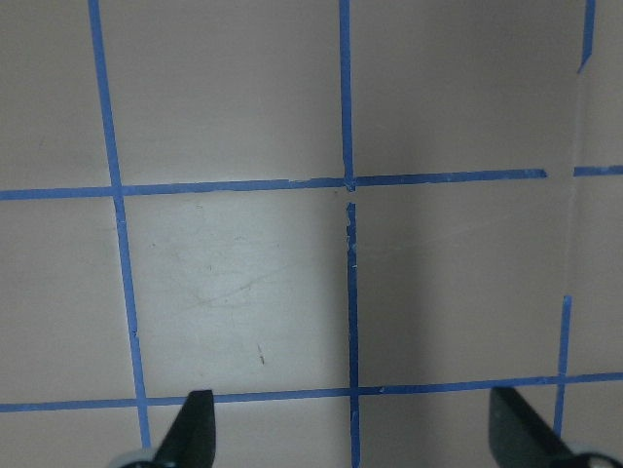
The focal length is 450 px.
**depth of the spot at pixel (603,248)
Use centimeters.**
49.0 cm

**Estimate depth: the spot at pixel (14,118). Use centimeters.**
44.6 cm

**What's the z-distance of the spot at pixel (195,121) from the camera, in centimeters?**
45.2 cm

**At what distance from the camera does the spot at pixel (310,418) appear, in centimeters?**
52.0 cm

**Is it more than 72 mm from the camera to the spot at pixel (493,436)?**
yep

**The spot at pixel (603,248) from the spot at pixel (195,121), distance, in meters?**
0.453 m

